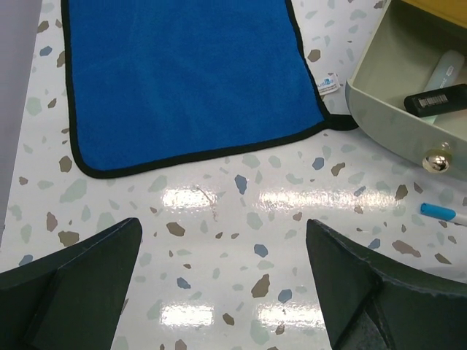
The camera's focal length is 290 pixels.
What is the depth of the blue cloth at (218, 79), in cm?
34.2
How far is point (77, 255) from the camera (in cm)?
9.3
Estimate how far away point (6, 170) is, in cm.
31.6
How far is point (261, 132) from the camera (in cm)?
32.0
